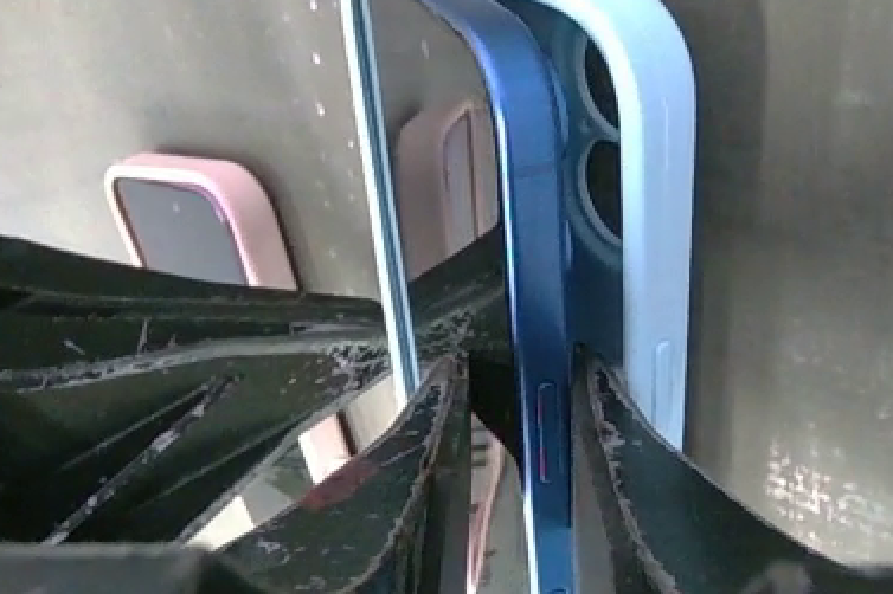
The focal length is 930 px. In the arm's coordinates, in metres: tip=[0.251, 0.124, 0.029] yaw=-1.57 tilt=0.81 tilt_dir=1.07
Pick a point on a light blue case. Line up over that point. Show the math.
Light blue case: at (576, 3)
Going straight down, the gripper lands at: (528, 372)
Gap right in the image ~ 0.007 m
Gap up in the image ~ 0.060 m
Image right, in the arm's axes = (cos(yaw), sin(yaw)) = (cos(-1.57), sin(-1.57)) = (0.001, -1.000)
Image up, in the arm's axes = (-sin(yaw), cos(yaw)) = (1.000, 0.001)
Move = gap right * image right + gap up * image up = 0.007 * (0.001, -1.000) + 0.060 * (1.000, 0.001) = (0.060, -0.007) m
New position = tip + move = (0.251, 0.124) + (0.060, -0.007) = (0.311, 0.117) m
Length of the move = sqrt(0.060**2 + (-0.007)**2) = 0.060 m
Lined up before moving (within 0.02 m)? 0.060 >= 0.02, so no
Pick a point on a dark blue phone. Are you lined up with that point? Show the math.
Dark blue phone: at (439, 43)
Going straight down, the gripper lands at: (528, 372)
Gap right in the image ~ -0.021 m
Gap up in the image ~ 0.049 m
Image right, in the arm's axes = (cos(yaw), sin(yaw)) = (cos(-1.57), sin(-1.57)) = (0.001, -1.000)
Image up, in the arm's axes = (-sin(yaw), cos(yaw)) = (1.000, 0.001)
Move = gap right * image right + gap up * image up = -0.021 * (0.001, -1.000) + 0.049 * (1.000, 0.001) = (0.049, 0.021) m
New position = tip + move = (0.251, 0.124) + (0.049, 0.021) = (0.300, 0.145) m
Length of the move = sqrt(0.049**2 + 0.021**2) = 0.053 m
Lined up (within 0.02 m)? 0.053 >= 0.02, so no
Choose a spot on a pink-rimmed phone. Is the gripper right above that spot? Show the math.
Pink-rimmed phone: at (197, 216)
Going straight down, the gripper lands at: (528, 372)
Gap right in the image ~ -0.125 m
Gap up in the image ~ -0.020 m (measured parallel to the ground, though from here the point appears above the landing spot)
Image right, in the arm's axes = (cos(yaw), sin(yaw)) = (cos(-1.57), sin(-1.57)) = (0.001, -1.000)
Image up, in the arm's axes = (-sin(yaw), cos(yaw)) = (1.000, 0.001)
Move = gap right * image right + gap up * image up = -0.125 * (0.001, -1.000) + (-0.020) * (1.000, 0.001) = (-0.020, 0.125) m
New position = tip + move = (0.251, 0.124) + (-0.020, 0.125) = (0.231, 0.249) m
Length of the move = sqrt((-0.020)**2 + 0.125**2) = 0.127 m
Lined up (within 0.02 m)? 0.127 >= 0.02, so no
